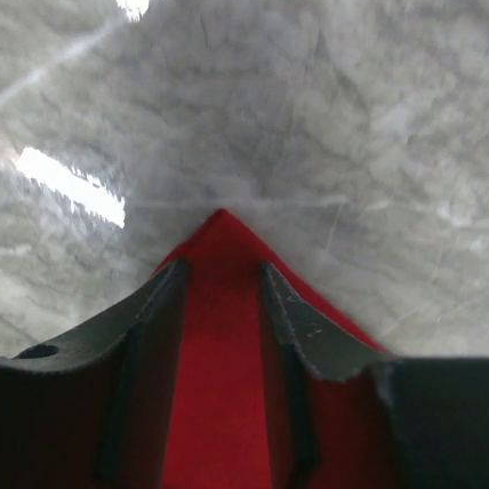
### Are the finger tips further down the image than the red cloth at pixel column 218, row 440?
no

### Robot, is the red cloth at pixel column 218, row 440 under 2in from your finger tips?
no

